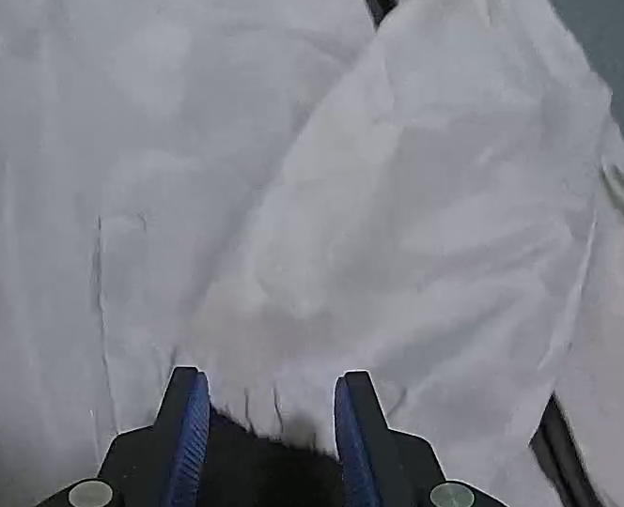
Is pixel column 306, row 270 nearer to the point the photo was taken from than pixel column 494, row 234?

Yes

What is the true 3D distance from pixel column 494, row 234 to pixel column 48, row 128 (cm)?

About 17.5 cm apart.

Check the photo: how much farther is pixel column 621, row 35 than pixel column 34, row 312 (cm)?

Pixel column 621, row 35 is farther by 46.3 cm.

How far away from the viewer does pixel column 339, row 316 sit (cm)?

17.8 cm from the camera.

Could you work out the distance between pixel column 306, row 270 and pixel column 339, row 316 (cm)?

Approximately 1.8 cm.

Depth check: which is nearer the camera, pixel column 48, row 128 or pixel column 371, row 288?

Pixel column 48, row 128 sits closer.

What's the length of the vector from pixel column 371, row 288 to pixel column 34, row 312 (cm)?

About 10.7 cm apart.

